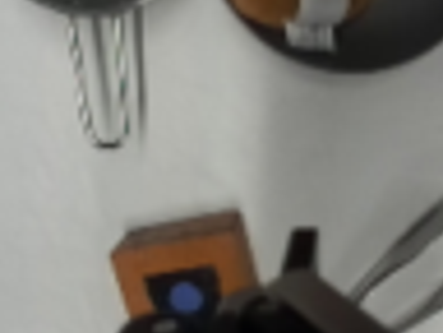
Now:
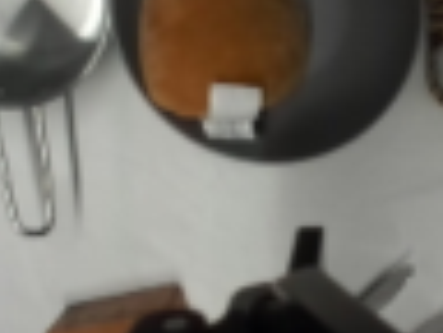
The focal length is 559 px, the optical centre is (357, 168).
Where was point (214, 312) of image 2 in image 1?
[273, 239]
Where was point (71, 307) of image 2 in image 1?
[132, 232]
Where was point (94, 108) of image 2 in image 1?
[166, 24]
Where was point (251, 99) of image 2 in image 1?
out of view
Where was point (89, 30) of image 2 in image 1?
out of view
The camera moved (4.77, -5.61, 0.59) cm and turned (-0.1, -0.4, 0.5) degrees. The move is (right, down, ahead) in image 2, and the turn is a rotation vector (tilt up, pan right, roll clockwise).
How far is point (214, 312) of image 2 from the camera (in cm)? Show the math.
Same point in image 1: (273, 239)
Lens distortion: small
Corrected for the turn = (273, 239) rotated by (0.1, 0.4, -0.5) degrees = (278, 239)
Parallax in y = 239 - 312 = -73 px
Pixels from centre = 239 - 168 = 71 px
Depth = (focal length * move down - pixels from centre * move ahead) / parallax = (559 * (-5.61) - 71 * 0.59) / (-73) = (-3135.99 - 41.89) / (-73) = -3177.88 / (-73) = 43.5 cm
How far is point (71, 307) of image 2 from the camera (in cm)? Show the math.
Same point in image 1: (132, 232)
Lens distortion: small
Corrected for the turn = (132, 232) rotated by (0.1, 0.4, -0.5) degrees = (137, 233)
Parallax in y = 233 - 307 = -74 px
Pixels from centre = 233 - 168 = 65 px
Depth = (focal length * move down - pixels from centre * move ahead) / parallax = (559 * (-5.61) - 65 * 0.59) / (-74) = (-3135.99 - 38.35) / (-74) = -3174.34 / (-74) = 42.9 cm
